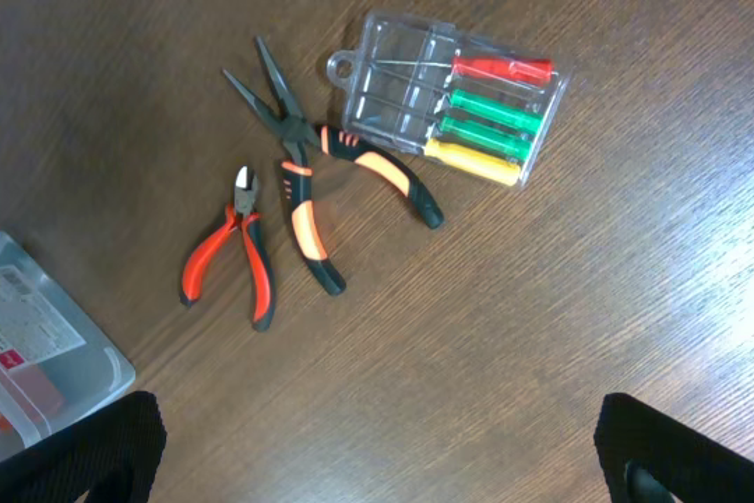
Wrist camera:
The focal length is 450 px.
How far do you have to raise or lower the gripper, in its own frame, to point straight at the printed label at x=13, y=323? 9.9 centimetres down.
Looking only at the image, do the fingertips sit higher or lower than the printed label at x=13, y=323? Lower.
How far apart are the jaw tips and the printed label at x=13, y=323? 32.1 centimetres.
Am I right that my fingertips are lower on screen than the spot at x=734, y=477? No.
